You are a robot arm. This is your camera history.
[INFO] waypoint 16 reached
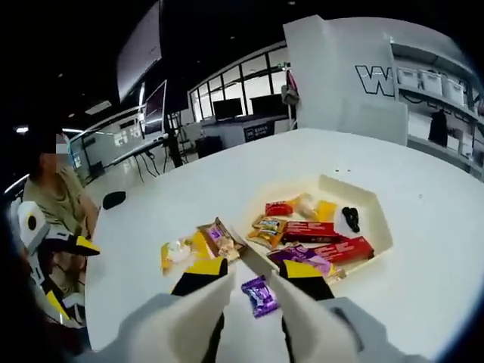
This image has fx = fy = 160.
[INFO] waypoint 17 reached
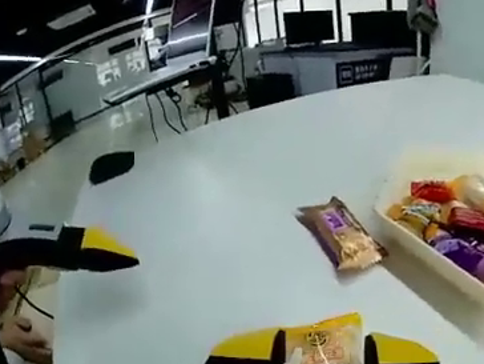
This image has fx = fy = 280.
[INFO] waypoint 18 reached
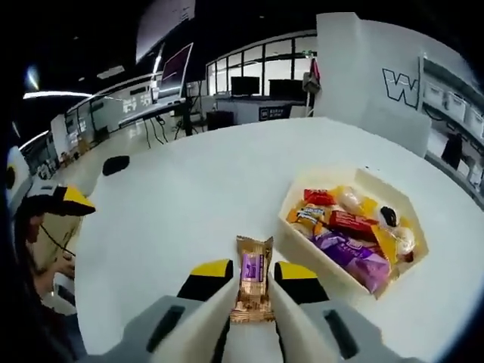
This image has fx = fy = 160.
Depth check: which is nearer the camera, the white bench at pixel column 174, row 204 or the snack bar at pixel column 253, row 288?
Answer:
The snack bar is closer to the camera.
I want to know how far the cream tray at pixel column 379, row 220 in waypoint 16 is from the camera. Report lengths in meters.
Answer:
0.158 meters, roughly.
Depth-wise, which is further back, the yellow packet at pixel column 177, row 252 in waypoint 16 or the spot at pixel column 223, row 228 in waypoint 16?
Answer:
The spot at pixel column 223, row 228 in waypoint 16, it's more distant.
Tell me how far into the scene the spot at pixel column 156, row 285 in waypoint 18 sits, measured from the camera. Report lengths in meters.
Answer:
Estimated at 0.116 meters.
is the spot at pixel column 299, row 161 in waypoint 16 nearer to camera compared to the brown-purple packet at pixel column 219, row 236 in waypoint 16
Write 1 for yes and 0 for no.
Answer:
0
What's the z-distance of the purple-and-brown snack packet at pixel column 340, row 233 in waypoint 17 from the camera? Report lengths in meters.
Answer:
The depth is 0.194 meters.
